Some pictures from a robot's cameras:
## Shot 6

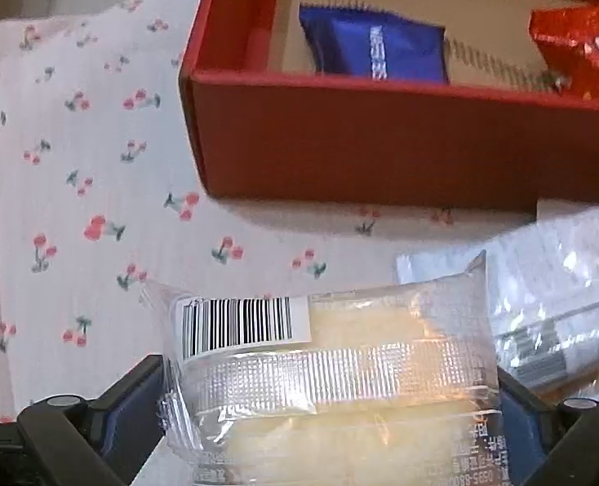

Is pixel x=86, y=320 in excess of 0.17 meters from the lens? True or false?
true

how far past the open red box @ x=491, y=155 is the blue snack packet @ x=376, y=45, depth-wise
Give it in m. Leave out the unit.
0.068

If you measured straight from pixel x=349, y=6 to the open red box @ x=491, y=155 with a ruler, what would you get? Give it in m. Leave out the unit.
0.133

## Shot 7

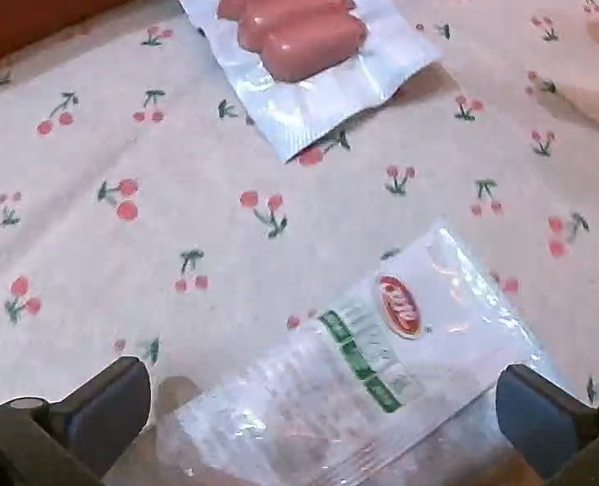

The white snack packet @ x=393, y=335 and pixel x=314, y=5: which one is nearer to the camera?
white snack packet @ x=393, y=335

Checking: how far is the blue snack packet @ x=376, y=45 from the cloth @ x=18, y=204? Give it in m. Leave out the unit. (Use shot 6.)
0.191

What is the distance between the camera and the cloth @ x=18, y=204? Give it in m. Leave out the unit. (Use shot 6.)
0.262

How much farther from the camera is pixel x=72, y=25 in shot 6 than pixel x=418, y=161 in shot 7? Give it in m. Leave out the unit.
0.133

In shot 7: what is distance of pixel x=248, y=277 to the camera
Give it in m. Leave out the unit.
0.186

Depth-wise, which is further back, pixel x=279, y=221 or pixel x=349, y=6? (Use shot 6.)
pixel x=349, y=6

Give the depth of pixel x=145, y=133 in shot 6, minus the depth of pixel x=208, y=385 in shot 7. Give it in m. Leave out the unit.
0.114

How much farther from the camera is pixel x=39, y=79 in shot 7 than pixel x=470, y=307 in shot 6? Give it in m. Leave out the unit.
0.077

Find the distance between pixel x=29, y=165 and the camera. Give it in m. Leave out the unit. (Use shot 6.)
0.273

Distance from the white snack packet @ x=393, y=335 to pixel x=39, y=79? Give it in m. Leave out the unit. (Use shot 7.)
0.158

